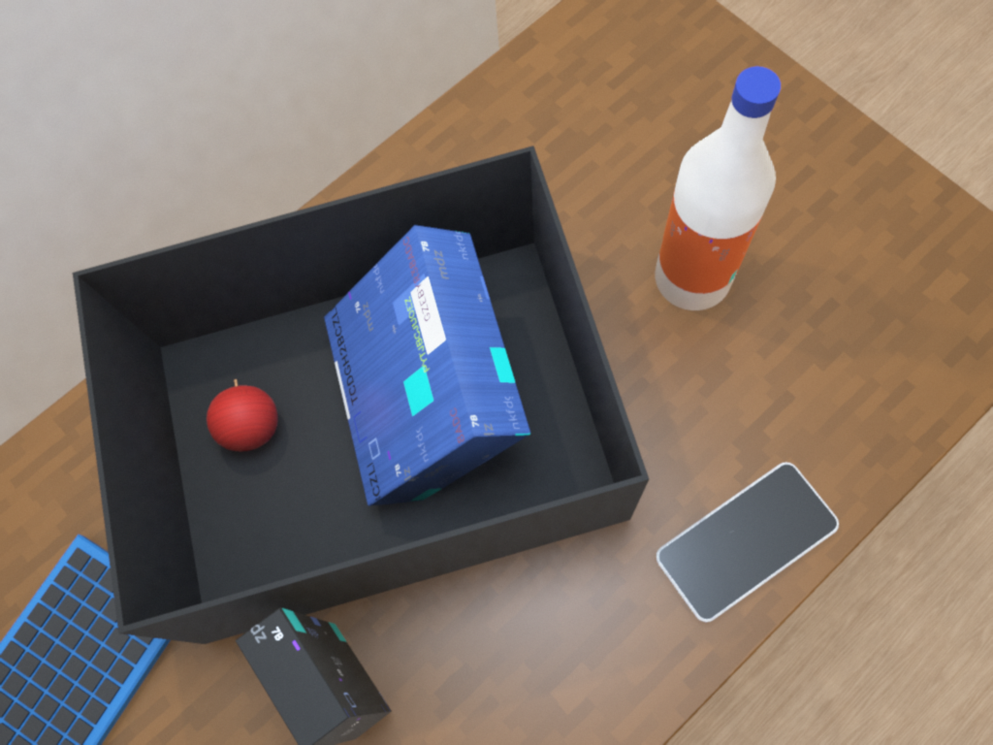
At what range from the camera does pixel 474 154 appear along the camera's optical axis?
37.72 inches

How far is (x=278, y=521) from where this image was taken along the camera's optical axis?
0.83 metres

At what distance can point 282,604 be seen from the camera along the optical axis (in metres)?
0.72

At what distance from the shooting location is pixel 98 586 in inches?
32.05

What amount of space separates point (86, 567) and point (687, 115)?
2.451 ft

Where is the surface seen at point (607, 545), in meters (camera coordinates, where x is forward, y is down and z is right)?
(0.813, 0.157, 0.101)

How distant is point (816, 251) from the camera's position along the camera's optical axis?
89.7 centimetres

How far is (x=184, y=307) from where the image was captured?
842 mm

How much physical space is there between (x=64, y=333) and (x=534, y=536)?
85.5 cm

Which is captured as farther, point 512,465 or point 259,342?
point 259,342

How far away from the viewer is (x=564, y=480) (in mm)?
832

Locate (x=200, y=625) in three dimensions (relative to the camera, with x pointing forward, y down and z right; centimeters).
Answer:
(70.7, 19.9, -23.4)

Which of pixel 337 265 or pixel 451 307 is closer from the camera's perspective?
pixel 451 307

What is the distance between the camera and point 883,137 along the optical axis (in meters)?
0.94

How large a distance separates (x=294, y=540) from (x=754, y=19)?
1.55 meters

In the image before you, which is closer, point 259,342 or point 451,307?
point 451,307

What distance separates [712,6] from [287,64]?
0.56 metres
